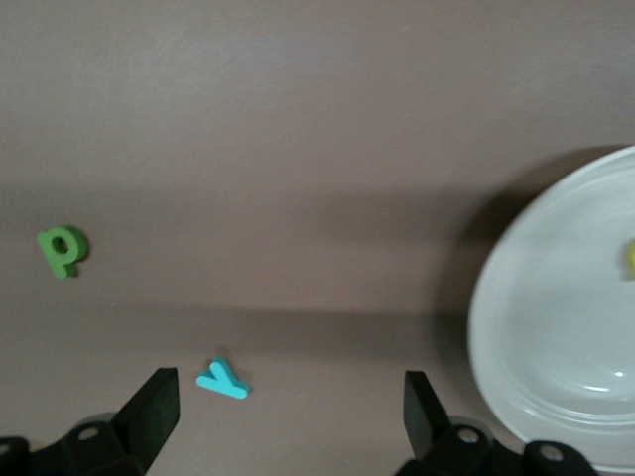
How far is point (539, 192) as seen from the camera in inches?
8.55

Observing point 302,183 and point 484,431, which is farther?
point 302,183

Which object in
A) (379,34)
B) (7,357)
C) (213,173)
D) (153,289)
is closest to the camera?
(379,34)

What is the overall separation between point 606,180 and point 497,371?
12.5cm

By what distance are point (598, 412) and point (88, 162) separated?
35.7cm

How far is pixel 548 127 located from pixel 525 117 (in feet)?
0.045

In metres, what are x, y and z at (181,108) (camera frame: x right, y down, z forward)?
(-0.079, -0.075, 0.219)

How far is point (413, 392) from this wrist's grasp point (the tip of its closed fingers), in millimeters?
54

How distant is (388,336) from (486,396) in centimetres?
6.7

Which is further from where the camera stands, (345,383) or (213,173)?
(345,383)

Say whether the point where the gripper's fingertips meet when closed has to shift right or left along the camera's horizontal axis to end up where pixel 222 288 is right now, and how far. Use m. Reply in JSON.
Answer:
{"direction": "left", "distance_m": 0.052}

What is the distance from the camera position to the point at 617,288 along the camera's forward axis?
225 millimetres

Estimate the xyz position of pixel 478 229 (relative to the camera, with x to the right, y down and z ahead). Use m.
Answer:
(0.093, -0.006, 0.225)

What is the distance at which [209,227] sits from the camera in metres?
0.236

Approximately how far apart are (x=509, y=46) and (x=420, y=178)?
0.081 metres

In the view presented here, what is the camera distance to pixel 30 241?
0.247m

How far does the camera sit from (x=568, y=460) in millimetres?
92

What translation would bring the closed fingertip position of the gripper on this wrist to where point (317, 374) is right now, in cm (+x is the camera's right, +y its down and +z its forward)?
(0.9, 3.1, 9.5)

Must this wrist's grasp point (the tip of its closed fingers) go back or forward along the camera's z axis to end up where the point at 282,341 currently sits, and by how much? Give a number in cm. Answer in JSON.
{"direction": "forward", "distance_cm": 9.0}

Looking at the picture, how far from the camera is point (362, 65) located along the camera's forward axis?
206 mm

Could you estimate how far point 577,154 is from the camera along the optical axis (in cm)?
21.0

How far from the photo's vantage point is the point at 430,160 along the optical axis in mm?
217

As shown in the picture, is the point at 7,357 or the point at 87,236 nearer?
the point at 87,236

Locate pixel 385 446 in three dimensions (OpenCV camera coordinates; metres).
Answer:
(0.046, 0.147, 0.271)

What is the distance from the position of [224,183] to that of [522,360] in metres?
0.213

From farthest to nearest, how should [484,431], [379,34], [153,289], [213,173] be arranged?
[153,289] > [213,173] > [379,34] > [484,431]

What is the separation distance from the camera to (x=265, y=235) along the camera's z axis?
0.235m
